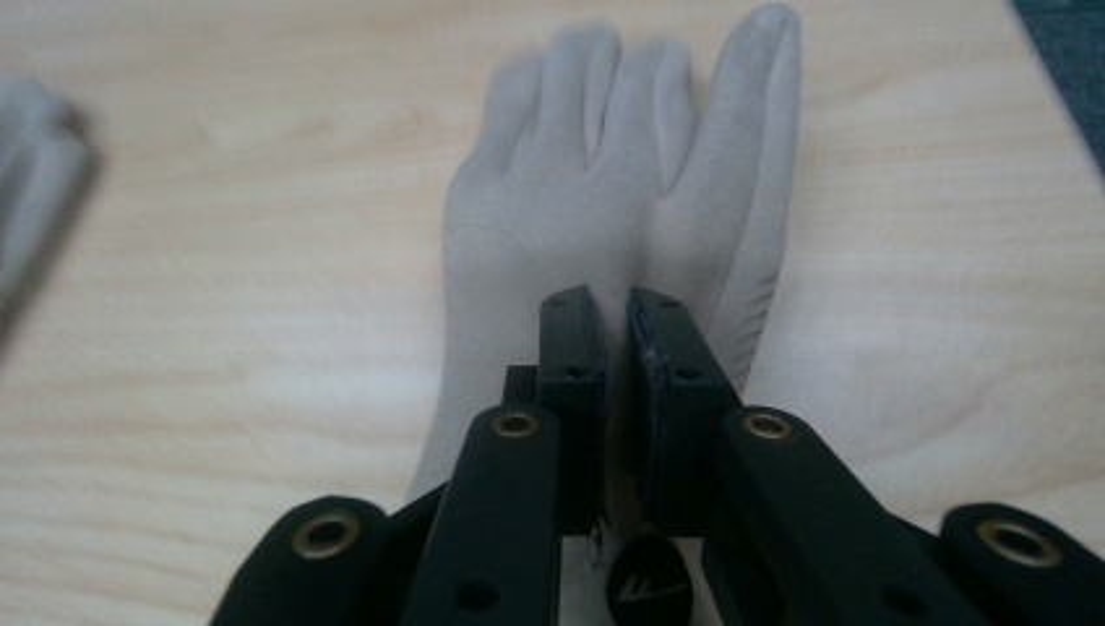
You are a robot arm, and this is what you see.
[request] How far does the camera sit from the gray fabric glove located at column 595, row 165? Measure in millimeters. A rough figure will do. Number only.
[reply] 169
